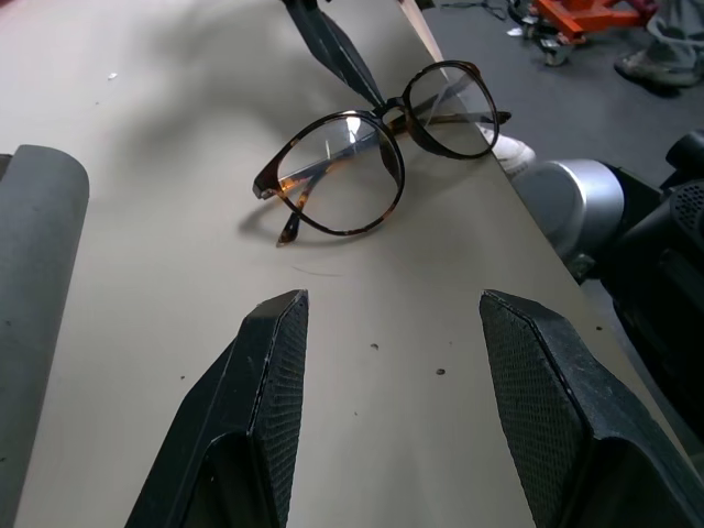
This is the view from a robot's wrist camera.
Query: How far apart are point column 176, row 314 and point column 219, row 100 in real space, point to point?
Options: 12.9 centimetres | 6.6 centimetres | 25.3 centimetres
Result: 12.9 centimetres
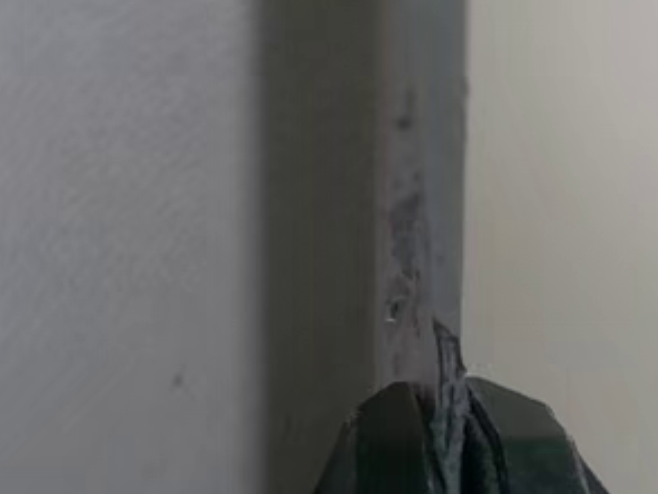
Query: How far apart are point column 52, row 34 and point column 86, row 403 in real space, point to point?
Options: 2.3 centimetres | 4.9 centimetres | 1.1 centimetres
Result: 4.9 centimetres
